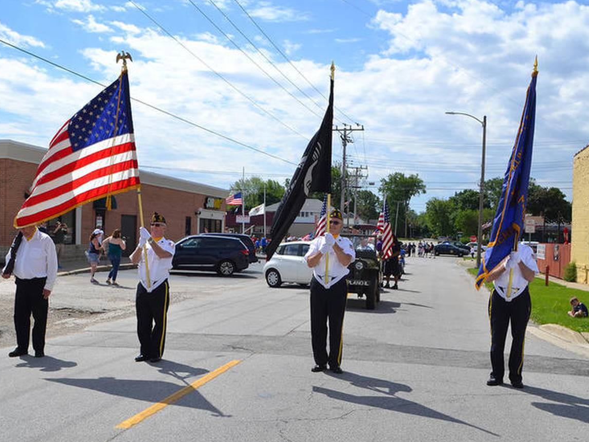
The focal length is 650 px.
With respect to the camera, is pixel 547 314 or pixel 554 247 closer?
pixel 547 314

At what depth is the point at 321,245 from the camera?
7554mm

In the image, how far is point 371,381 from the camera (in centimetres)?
731

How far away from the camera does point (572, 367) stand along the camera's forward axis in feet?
28.6

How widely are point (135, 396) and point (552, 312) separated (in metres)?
11.6

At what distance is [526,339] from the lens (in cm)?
1141

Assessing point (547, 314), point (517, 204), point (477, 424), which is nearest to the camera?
point (477, 424)

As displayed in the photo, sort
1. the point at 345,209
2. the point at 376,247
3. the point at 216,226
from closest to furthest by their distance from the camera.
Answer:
the point at 376,247, the point at 216,226, the point at 345,209

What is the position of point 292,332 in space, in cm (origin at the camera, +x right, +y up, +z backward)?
(-3, -187, -1091)

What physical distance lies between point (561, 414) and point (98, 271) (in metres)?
21.9

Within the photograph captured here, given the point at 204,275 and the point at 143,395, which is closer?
the point at 143,395

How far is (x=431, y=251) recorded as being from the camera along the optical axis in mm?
71966

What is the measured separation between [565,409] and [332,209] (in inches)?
149

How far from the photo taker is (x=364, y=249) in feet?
55.9

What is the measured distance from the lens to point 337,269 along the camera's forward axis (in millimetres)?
7676

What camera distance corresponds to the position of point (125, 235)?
3711 cm

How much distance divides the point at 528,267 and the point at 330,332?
2365 millimetres

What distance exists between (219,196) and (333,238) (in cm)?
4453

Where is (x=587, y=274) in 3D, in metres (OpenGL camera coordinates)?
(12.29, -2.23, -27.10)

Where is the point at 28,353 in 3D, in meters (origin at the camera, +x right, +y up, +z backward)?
(-3.53, -1.76, -8.71)

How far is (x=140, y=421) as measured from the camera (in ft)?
18.1

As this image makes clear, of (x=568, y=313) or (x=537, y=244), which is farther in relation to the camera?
(x=537, y=244)

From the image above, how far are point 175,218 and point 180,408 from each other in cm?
3805
